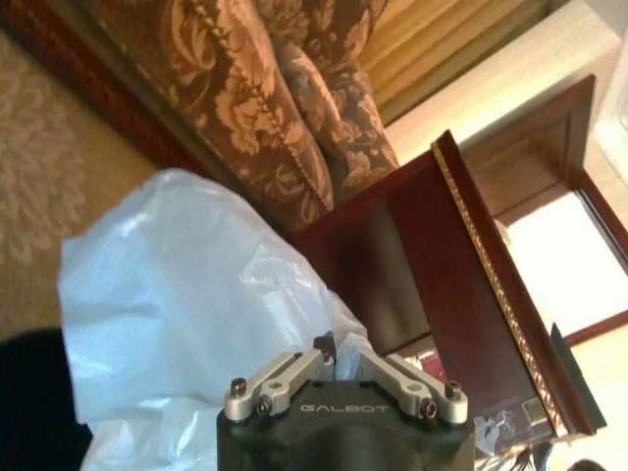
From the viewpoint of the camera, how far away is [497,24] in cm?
278.6

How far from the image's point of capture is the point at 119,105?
2.630ft

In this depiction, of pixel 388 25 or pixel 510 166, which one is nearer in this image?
pixel 510 166

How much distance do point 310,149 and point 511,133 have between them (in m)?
1.825

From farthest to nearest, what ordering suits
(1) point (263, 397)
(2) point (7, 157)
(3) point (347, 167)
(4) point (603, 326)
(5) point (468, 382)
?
(4) point (603, 326), (3) point (347, 167), (2) point (7, 157), (5) point (468, 382), (1) point (263, 397)

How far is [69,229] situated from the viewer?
714mm

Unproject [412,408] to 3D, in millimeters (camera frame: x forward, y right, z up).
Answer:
(128, 38, -51)

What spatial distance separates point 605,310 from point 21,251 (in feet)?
10.453

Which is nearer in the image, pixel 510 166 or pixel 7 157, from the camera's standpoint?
pixel 7 157

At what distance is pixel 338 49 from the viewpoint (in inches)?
62.11

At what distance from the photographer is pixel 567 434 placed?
1.536 ft

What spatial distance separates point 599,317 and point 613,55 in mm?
1353

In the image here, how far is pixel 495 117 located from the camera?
227.0cm

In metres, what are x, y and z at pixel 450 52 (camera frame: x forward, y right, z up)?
(2.933, 1.224, 1.292)

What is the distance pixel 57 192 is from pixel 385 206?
2.423 feet

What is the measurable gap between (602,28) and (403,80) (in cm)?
147.1

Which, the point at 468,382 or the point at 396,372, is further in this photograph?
the point at 468,382

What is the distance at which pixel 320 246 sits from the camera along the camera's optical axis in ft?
2.436

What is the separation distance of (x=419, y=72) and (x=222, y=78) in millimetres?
2758

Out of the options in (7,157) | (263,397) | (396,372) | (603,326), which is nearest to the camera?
(263,397)

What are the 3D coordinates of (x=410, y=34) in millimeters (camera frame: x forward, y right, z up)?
(2817, 818, 1357)

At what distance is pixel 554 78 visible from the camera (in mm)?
2122

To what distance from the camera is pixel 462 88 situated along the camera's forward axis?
255.5 cm
